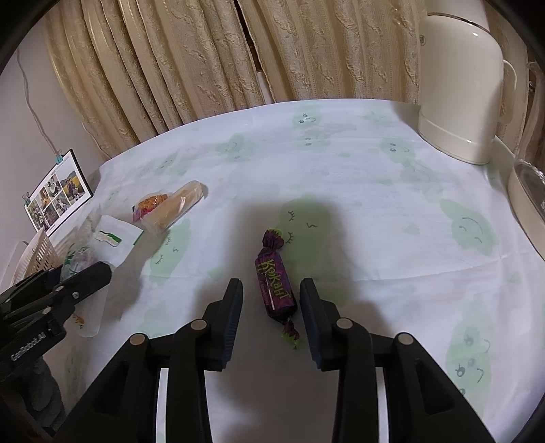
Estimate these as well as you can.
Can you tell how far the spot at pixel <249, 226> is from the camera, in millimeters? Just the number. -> 176
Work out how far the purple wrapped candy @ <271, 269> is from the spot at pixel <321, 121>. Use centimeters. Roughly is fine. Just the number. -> 25
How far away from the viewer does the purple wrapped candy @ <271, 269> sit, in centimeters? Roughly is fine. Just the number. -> 13
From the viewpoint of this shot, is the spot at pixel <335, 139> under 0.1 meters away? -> No.
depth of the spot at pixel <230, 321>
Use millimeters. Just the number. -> 78
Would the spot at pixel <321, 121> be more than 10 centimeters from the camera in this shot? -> Yes.
